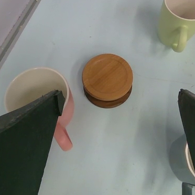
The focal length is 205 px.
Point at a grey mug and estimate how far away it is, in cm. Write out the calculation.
Location: (178, 165)
Opposite edges: (175, 140), (185, 182)
Size in the image = √((185 − 175)² + (182 − 140)²) = 43 px
Real size ≈ 6.1 cm
Depth = focal length × real size / size in the image = 205 × 6.1 / 43 = 29.1 cm
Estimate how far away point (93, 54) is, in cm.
41.5
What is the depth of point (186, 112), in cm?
13.1
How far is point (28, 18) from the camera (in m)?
0.455
